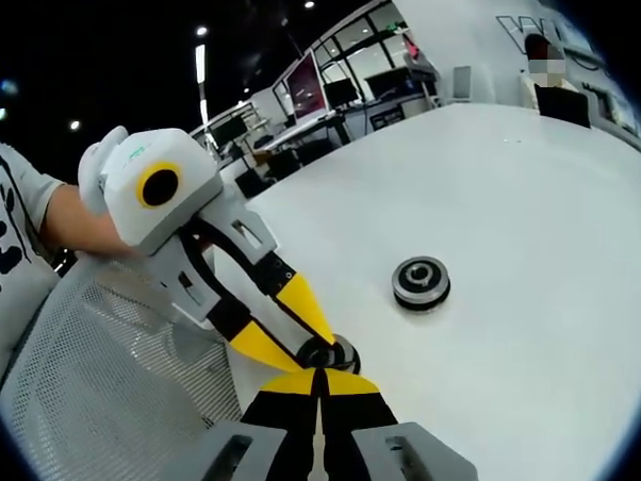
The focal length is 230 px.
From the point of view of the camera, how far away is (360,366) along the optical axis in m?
0.125

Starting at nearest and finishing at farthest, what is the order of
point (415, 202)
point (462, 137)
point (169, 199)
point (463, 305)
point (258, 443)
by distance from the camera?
1. point (258, 443)
2. point (169, 199)
3. point (463, 305)
4. point (415, 202)
5. point (462, 137)

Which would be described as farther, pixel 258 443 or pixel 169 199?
pixel 169 199

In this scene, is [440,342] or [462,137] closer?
[440,342]

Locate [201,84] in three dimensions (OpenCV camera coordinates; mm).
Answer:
(-1910, -2600, 2651)

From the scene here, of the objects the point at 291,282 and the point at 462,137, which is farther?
the point at 462,137

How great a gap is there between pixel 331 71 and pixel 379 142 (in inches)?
162.65

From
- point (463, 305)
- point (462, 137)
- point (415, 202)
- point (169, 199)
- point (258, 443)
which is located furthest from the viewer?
point (462, 137)

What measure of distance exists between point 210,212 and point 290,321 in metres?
0.116

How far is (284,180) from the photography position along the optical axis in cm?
62.6

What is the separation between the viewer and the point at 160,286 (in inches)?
4.85

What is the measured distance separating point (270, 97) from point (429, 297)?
557.5cm

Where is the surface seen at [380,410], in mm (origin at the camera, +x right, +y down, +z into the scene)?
(22, 62, 63)

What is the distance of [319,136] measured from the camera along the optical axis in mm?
2220

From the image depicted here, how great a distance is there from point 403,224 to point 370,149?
374 millimetres

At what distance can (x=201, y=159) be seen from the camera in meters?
0.115

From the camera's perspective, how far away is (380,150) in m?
0.499

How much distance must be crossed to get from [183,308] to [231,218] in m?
0.067

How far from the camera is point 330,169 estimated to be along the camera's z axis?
0.519 meters

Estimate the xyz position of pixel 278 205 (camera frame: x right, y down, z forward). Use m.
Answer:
(-0.086, -0.071, 0.453)

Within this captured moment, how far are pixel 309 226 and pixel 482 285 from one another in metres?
0.239

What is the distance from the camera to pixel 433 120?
59.4 centimetres

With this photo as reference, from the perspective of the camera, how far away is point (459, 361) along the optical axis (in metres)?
0.104
